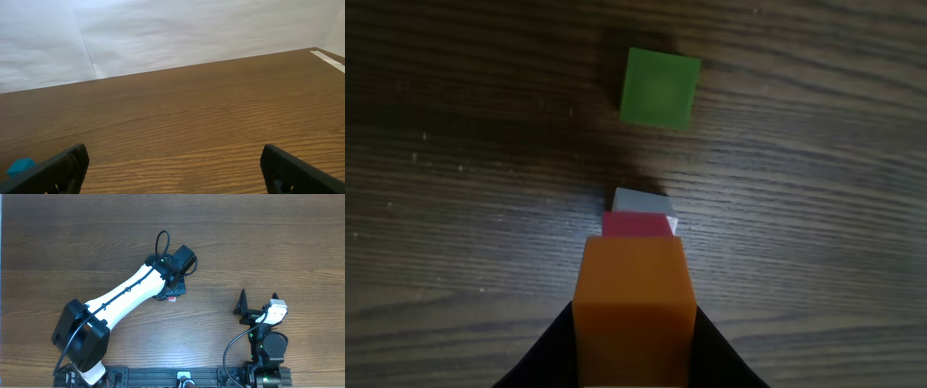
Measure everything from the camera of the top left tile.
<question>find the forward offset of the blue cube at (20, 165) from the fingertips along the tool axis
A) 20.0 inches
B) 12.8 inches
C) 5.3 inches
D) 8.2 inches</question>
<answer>C</answer>
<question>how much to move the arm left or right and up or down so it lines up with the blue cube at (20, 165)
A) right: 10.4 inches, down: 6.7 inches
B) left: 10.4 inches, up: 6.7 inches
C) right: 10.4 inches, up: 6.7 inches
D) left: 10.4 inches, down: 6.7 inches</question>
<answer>D</answer>
